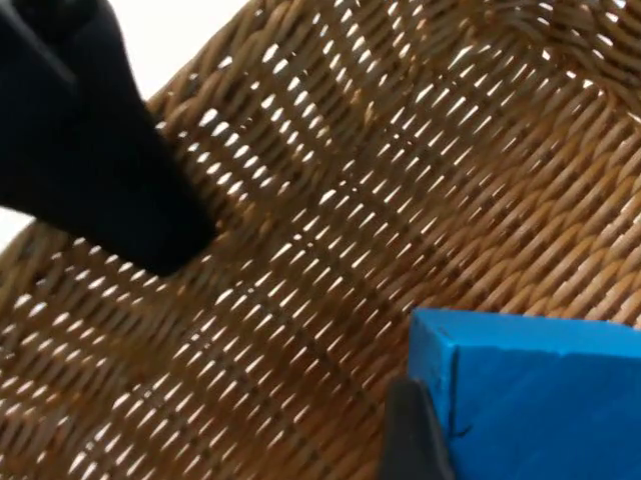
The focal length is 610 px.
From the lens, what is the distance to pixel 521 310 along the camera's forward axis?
0.20m

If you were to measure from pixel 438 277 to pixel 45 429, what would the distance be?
136 millimetres

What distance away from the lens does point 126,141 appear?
5.68 inches

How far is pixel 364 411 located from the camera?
19.5 cm

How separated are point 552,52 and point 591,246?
0.236 feet

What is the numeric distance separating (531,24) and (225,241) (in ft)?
0.43

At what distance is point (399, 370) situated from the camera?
7.77 inches

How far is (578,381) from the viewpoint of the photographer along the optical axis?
9.9cm

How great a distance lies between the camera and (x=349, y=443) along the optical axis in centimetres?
19.2

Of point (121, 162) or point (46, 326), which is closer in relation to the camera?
point (121, 162)

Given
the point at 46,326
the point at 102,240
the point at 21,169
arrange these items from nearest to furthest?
the point at 21,169, the point at 102,240, the point at 46,326

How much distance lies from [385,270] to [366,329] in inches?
0.86

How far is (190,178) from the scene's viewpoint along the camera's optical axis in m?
0.18

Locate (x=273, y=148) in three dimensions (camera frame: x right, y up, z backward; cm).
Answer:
(-1.5, 3.6, -19.9)

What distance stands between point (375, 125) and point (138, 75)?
0.19 metres

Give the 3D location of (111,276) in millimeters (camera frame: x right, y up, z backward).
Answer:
(-63, -6, -186)

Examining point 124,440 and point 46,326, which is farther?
point 124,440

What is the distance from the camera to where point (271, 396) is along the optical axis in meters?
0.20

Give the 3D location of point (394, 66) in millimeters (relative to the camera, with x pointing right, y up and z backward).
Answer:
(26, 67, -215)

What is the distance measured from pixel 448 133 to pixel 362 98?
3.5 cm

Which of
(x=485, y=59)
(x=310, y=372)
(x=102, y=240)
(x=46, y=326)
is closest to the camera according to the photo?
(x=102, y=240)

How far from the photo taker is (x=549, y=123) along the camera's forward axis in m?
0.22

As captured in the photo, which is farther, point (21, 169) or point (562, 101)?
point (562, 101)
